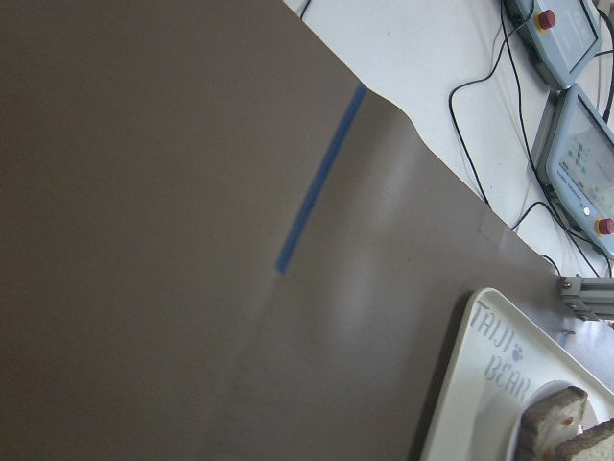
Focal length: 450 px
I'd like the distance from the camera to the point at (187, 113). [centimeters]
around 30.3 centimeters
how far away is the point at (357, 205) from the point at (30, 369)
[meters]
around 0.259 meters
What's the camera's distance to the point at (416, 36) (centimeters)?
around 57.2 centimeters
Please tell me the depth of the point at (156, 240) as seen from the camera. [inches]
around 11.3 inches
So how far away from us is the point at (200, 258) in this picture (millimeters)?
around 304 millimeters
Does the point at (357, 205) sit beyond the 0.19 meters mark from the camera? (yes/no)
yes
